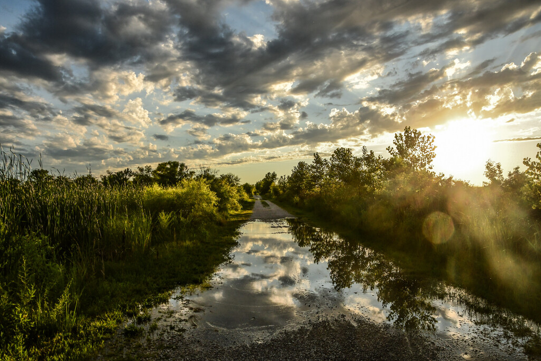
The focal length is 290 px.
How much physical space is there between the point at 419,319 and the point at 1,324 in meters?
7.42

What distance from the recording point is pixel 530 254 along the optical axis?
318 inches

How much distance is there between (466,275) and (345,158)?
729 inches

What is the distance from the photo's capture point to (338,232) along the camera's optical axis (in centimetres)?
1699

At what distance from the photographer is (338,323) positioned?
571 centimetres

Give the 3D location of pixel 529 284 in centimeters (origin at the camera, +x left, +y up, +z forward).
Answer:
(-626, -251, 704)

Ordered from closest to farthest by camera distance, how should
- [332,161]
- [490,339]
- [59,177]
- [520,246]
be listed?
[490,339] → [520,246] → [59,177] → [332,161]

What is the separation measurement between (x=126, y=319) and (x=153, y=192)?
39.8 feet

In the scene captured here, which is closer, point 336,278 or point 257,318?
point 257,318

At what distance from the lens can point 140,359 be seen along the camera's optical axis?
14.9 feet

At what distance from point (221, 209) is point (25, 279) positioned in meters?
20.8

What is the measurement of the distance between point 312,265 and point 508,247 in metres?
5.88

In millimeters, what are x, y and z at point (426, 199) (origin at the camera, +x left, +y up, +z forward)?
(-7082, -851, 13233)

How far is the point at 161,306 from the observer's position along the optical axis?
666 cm

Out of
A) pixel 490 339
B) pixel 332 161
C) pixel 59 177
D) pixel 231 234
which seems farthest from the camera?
pixel 332 161

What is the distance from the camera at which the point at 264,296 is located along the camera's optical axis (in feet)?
23.8

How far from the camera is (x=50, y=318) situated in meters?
5.20

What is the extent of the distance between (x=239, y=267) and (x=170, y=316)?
401cm

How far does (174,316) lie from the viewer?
609 centimetres

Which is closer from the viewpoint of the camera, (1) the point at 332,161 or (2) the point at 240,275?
(2) the point at 240,275

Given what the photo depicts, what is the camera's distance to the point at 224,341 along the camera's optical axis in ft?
16.6

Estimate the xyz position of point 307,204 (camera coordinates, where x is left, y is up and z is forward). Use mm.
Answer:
(-4283, -2833, 33596)

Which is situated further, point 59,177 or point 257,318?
point 59,177
